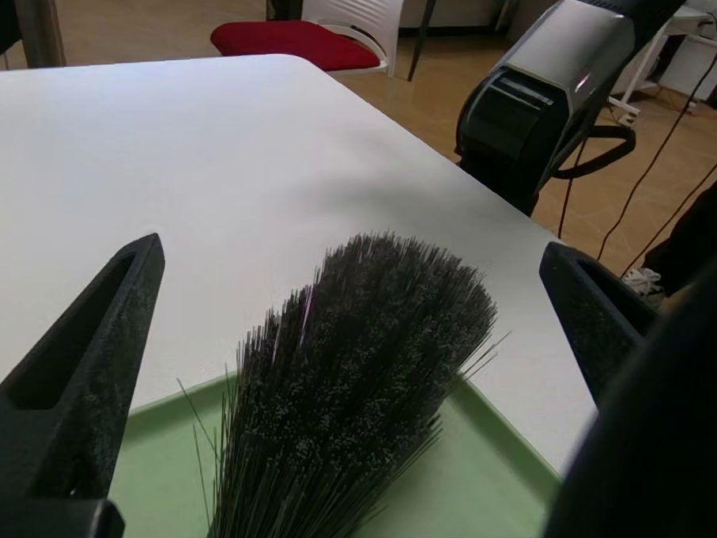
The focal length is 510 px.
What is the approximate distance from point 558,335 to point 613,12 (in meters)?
0.277

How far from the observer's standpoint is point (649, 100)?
9.325 feet

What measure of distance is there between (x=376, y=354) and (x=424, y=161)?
30.2 centimetres

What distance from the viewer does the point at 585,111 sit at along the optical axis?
0.421 m

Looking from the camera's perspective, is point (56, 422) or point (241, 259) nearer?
point (56, 422)

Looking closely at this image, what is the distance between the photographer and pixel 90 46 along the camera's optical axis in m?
2.267

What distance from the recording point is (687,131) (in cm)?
261.4

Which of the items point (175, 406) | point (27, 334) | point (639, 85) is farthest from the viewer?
point (639, 85)

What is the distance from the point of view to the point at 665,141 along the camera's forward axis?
245.5 cm

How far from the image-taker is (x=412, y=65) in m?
2.611

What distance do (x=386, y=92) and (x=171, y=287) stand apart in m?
2.234

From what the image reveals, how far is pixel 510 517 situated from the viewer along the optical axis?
0.672 ft

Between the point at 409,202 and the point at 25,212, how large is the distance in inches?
9.91

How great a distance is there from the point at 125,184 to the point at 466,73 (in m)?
2.671

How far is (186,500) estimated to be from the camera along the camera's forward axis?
18.4cm

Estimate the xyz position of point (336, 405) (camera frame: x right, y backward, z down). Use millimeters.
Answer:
(-6, -129, 35)

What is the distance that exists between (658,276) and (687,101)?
6.034 ft

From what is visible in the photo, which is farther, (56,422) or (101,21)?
(101,21)

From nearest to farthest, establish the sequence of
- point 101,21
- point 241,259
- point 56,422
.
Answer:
point 56,422 → point 241,259 → point 101,21

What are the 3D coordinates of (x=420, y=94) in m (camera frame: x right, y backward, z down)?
(0.281, -2.401, -0.810)

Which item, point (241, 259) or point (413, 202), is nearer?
point (241, 259)

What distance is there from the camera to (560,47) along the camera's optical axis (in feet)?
1.341

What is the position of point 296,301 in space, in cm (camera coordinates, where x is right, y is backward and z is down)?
(-2.0, -16.3, 1.1)
